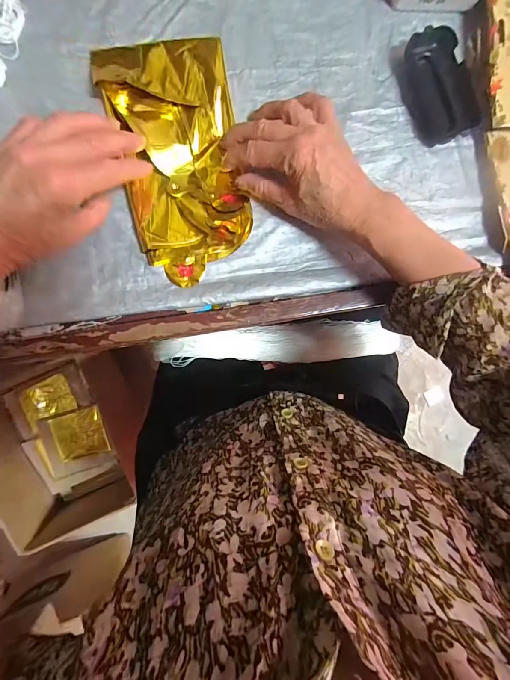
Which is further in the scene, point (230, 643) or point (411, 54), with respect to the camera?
point (411, 54)

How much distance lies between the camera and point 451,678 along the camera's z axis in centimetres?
14.3

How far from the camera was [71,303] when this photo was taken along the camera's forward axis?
0.329m

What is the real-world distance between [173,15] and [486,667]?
542mm

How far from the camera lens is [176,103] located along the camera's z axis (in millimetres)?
335

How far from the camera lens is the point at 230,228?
345 mm

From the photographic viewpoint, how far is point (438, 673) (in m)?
0.145

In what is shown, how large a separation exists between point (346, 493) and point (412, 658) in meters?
0.088

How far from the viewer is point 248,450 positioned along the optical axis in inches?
12.13

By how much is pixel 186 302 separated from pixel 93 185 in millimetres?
125

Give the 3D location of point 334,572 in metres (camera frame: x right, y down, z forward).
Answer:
(0.044, 0.128, 0.185)

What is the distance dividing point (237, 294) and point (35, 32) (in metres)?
0.318

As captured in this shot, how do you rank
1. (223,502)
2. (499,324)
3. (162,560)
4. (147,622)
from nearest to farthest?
(147,622), (162,560), (223,502), (499,324)

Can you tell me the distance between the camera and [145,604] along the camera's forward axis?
0.194m

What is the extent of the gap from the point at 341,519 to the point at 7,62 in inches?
19.38

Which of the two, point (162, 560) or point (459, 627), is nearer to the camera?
point (459, 627)

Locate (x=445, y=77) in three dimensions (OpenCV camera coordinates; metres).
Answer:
(0.205, -0.283, 0.361)

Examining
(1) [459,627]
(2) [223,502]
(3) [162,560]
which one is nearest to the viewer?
(1) [459,627]

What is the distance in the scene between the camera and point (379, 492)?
0.757ft

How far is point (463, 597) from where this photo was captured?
17.3cm

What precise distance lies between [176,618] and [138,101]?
1.358ft

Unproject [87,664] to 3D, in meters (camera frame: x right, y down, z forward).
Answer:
(-0.088, 0.171, 0.178)

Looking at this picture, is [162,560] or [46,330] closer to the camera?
[162,560]
